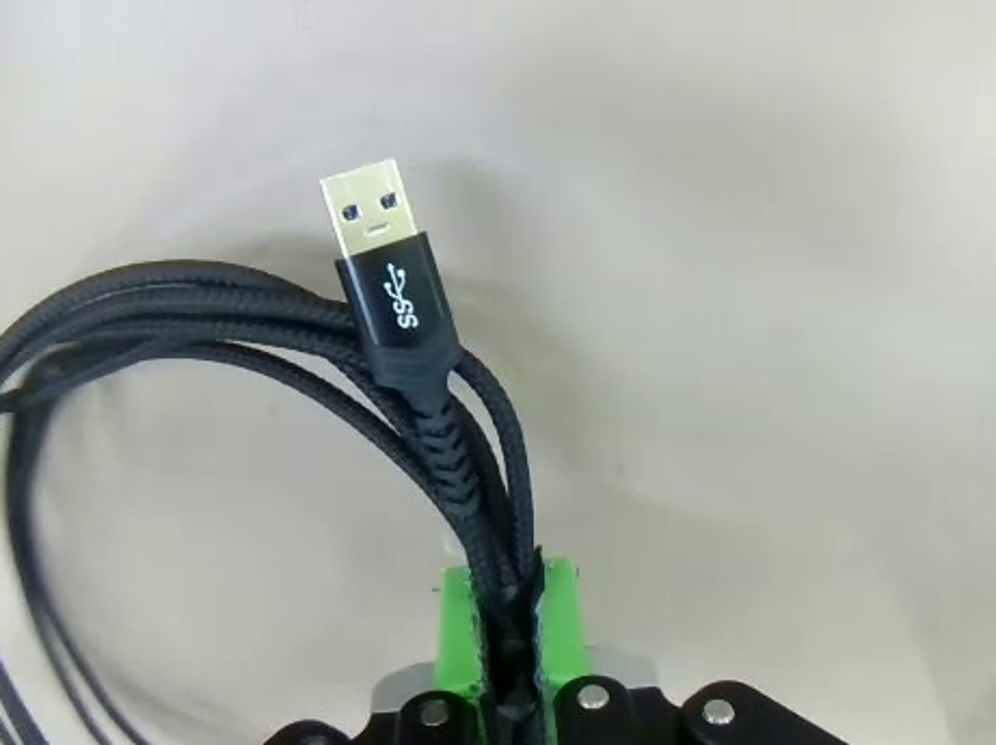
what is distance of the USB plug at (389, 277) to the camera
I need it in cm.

11.2 centimetres.

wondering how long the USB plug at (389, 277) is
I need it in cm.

3.8 centimetres.

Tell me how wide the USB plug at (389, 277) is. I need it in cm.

1.3 centimetres.

